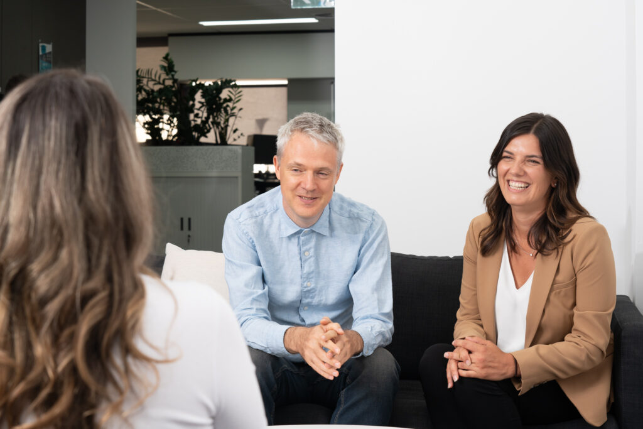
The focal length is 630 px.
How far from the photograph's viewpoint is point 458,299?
249cm

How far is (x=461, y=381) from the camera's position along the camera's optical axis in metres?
1.92

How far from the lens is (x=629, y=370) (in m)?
1.90

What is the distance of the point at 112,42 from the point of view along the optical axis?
5.20m

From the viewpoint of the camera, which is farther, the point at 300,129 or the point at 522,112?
the point at 522,112

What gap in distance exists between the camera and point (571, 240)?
1.98 m

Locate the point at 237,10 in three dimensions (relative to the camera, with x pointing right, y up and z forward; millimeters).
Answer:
(-674, 1629, 5027)

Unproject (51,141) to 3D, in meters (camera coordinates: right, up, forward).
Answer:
(-0.31, 0.08, 0.72)

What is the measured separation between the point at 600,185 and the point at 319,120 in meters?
1.51

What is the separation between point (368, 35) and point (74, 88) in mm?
2493

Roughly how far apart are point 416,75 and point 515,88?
1.53 feet

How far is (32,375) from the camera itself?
716 millimetres

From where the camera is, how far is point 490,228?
2160mm

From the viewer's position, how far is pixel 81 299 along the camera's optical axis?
0.74 meters

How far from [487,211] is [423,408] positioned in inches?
28.1

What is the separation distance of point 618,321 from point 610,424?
32 cm

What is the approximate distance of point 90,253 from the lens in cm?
75

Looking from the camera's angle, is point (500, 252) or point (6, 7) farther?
point (6, 7)

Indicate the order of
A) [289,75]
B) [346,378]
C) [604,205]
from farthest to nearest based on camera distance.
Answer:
[289,75]
[604,205]
[346,378]

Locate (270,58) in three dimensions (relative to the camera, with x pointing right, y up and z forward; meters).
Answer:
(-0.38, 1.16, 4.71)

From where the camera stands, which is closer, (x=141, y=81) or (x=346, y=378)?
(x=346, y=378)

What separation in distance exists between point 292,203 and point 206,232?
9.20ft

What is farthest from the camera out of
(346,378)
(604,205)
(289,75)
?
(289,75)
